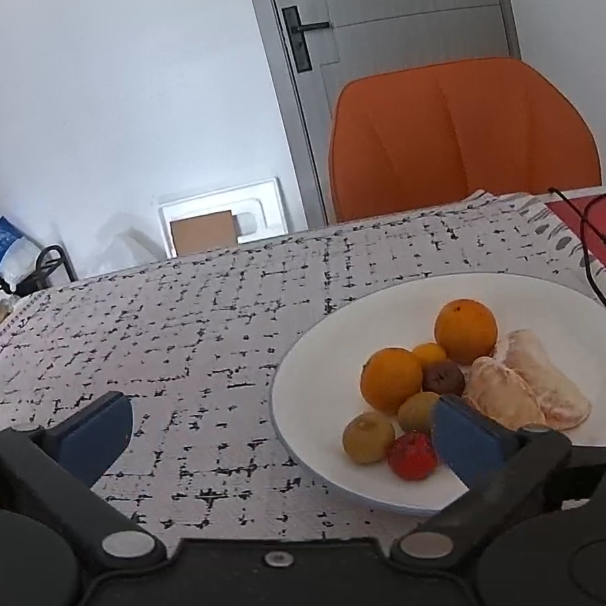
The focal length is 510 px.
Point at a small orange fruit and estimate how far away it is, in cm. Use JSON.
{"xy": [391, 375], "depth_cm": 27.1}
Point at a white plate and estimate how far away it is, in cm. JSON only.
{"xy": [315, 388], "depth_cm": 29.5}
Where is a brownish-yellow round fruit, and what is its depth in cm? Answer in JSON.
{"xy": [368, 437], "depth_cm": 24.6}
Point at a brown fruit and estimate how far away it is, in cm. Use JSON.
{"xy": [413, 415], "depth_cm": 25.1}
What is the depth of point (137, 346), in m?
0.435
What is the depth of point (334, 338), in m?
0.329
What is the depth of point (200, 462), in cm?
29.1
